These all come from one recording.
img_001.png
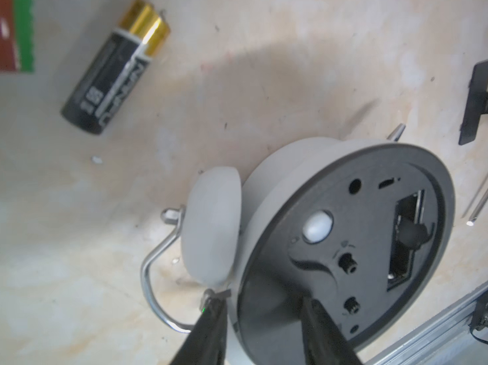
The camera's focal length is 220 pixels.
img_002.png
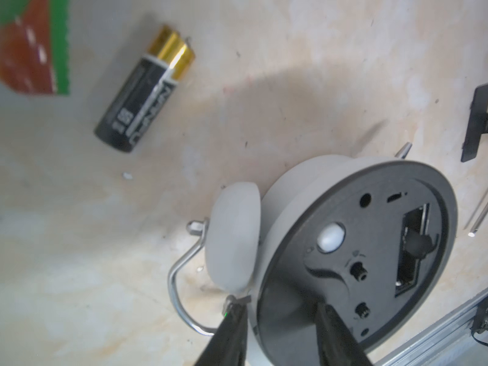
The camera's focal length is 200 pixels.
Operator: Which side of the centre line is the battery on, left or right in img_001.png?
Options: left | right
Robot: left
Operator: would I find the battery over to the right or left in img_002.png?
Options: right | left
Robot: left
